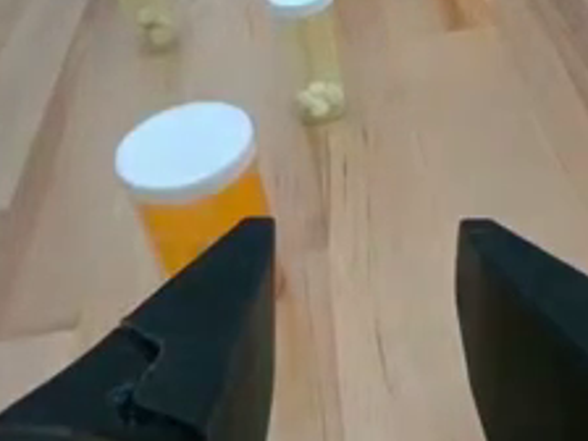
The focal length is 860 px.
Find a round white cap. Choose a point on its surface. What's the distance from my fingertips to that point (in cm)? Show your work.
Where the fingertips would meet: pixel (382, 248), depth ≈ 10.9 cm
Round white cap: pixel (187, 150), depth ≈ 26.5 cm
Forward = object depth − fingertip depth = 26.5 − 10.9 = 15.6 cm
Right of the fingertips ≈ -4.5 cm
Down from the fingertips ≈ -0.4 cm
Straight-line distance = √(forward² + right² + down²) = √(15.6² + (-4.5)² + (-0.4)²) = 16.2 cm
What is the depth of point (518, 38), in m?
0.406
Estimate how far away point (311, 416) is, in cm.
25.5
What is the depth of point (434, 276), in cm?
29.1
